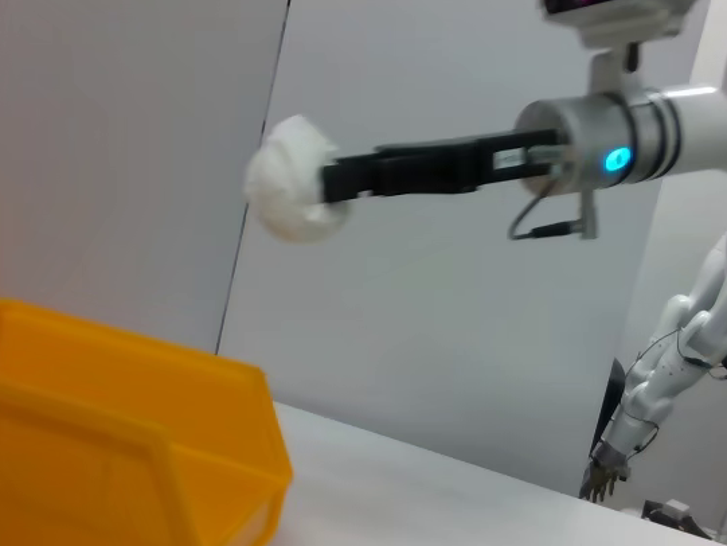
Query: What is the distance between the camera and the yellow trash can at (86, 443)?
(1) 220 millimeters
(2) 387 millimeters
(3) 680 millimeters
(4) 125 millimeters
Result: 2
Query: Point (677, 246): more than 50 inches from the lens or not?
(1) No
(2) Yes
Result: 2
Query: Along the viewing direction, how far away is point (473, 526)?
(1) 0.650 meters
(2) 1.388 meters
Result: 1
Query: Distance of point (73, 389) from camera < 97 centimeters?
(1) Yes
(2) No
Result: 1
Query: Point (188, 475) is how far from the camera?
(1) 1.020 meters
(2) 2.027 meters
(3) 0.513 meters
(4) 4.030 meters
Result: 3
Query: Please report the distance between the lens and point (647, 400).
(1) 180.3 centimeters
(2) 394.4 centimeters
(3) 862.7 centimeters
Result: 1
